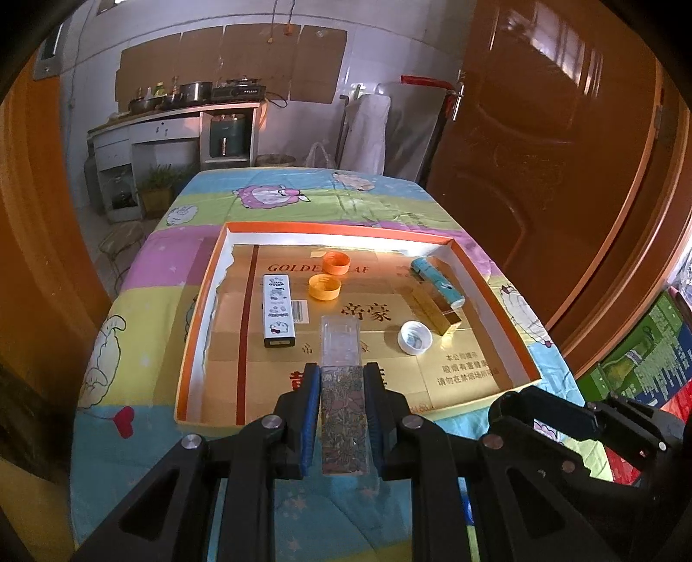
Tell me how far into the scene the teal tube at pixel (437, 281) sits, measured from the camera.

Around 29.2 cm.

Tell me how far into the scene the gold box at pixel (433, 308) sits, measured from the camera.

Around 25.6 cm.

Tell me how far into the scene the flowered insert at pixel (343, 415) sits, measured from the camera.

Around 11.0 cm.

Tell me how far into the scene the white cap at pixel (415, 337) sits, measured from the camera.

Around 23.3 cm.

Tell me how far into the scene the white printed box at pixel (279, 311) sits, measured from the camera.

Around 21.7 cm.

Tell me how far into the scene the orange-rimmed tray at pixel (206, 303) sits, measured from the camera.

Around 21.1 cm.

